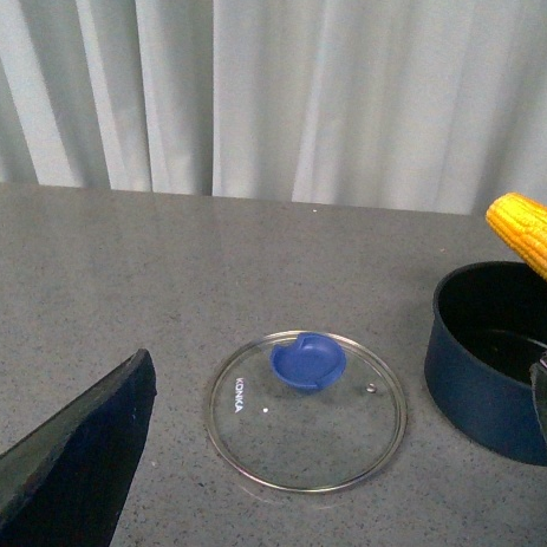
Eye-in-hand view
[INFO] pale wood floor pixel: No pale wood floor in this image
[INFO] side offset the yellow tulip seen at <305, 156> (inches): Not visible
